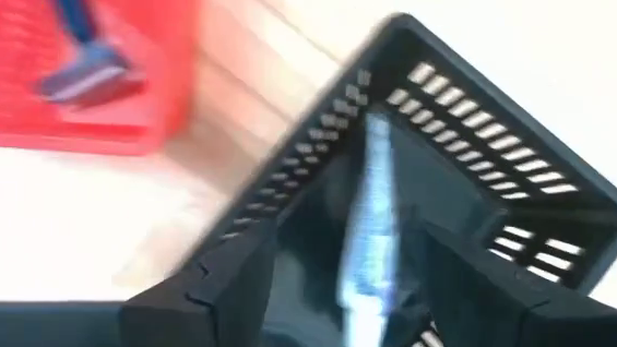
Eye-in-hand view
the camera and pixel (508, 232) more than 30 cm apart?
A) Yes
B) No
B
between pixel (280, 157) and the razor near (82, 78) which is further from camera
A) pixel (280, 157)
B) the razor near (82, 78)
B
From this vantage point, how far off is pixel (491, 193)?
A) 16.8 cm
B) 27.5 cm
A
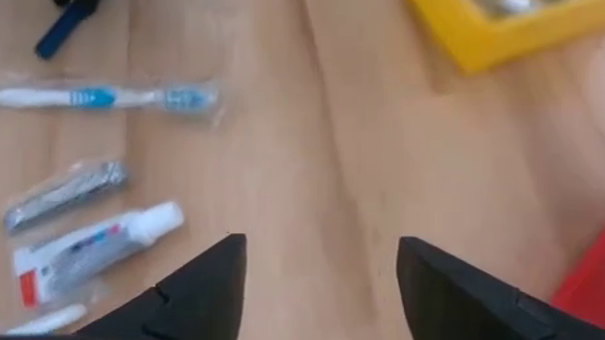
the camera and the white toothpaste tube near (92, 248) more than 58 cm apart?
A) Yes
B) No
B
From this vantage point, how far off is the blue-white toothbrush near (108, 98)?
A) 58.3 cm
B) 7.1 cm
C) 14.3 cm
D) 28.9 cm
D
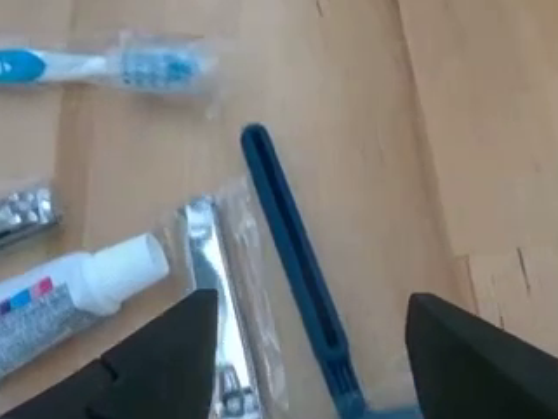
the camera and the toothpaste tube near (16, 325) more than 39 cm apart?
A) No
B) Yes
A
From this vantage point, how far off is the blue razor near (310, 317)?
A) 11.1 cm
B) 7.1 cm
C) 4.5 cm
D) 17.3 cm
D
